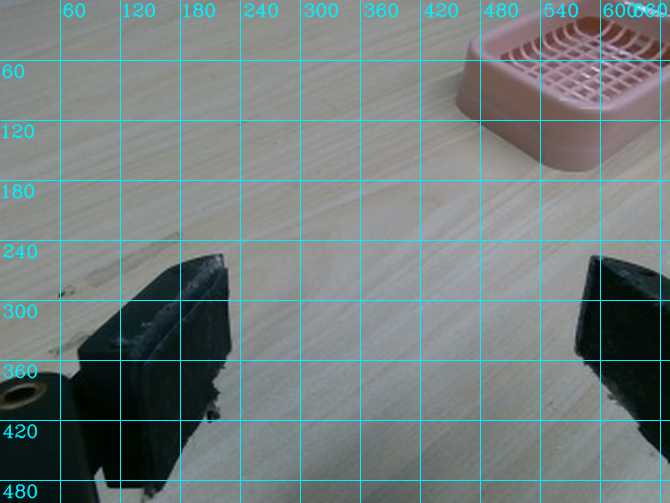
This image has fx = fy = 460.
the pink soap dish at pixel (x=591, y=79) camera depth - 235 millimeters
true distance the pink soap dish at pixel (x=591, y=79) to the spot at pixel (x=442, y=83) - 80 millimeters
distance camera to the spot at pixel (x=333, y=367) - 160 millimeters
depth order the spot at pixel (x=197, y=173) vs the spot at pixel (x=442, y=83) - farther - The spot at pixel (x=442, y=83)
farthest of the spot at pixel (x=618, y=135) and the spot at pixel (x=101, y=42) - The spot at pixel (x=101, y=42)
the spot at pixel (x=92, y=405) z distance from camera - 67 millimeters
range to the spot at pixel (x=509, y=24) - 239 millimeters
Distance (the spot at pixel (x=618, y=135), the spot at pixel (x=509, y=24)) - 85 millimeters
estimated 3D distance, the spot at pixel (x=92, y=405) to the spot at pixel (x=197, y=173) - 170 millimeters
